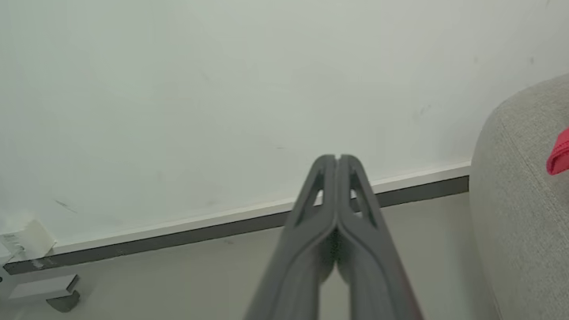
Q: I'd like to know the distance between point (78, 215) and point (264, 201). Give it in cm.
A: 44.0
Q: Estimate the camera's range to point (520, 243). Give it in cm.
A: 29.8
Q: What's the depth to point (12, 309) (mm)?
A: 946
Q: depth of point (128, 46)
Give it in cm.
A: 69.8
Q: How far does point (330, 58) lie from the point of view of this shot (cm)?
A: 64.2
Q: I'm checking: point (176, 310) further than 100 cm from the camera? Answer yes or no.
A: No
